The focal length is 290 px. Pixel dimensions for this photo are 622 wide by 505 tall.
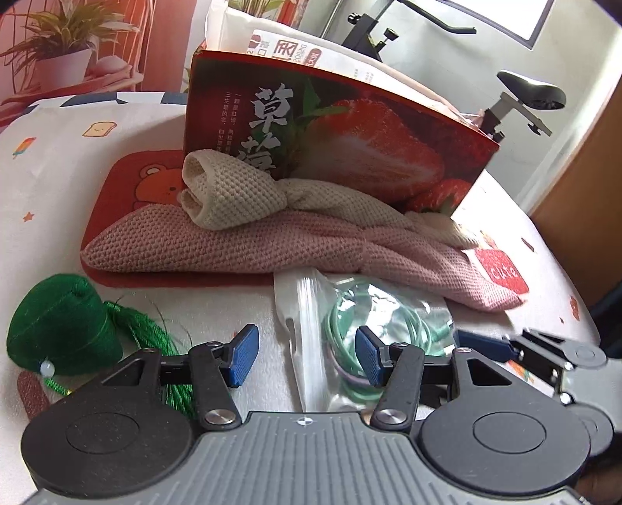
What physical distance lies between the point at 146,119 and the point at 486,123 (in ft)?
2.770

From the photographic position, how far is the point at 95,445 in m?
0.040

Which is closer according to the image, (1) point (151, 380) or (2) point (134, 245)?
(1) point (151, 380)

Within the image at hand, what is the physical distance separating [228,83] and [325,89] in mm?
63

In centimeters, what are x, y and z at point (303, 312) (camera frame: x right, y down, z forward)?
(-0.3, 2.8, 16.6)

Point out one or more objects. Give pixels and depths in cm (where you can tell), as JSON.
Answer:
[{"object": "pink knitted cloth", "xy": [249, 249], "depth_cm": 17.3}, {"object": "cream knitted cloth", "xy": [233, 194], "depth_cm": 15.2}, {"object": "loose green tassel", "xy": [156, 342]}, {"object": "green stuffed ornament", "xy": [58, 326]}, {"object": "white printed tablecloth", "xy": [58, 163]}]

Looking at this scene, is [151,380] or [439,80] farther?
[439,80]

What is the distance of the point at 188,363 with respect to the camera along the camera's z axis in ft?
0.295

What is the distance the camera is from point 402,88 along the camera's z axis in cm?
17.9

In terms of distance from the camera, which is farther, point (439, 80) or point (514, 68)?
point (439, 80)

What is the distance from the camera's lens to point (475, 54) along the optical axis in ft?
2.358

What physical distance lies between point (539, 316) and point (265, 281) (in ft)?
1.044

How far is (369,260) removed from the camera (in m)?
0.197

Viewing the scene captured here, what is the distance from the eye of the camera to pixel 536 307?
10.68 inches

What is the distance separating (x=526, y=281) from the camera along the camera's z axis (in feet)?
0.986

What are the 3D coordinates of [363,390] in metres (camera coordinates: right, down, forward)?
(0.030, 0.068, 0.144)

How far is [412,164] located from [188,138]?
17.9cm

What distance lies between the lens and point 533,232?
1.403 feet
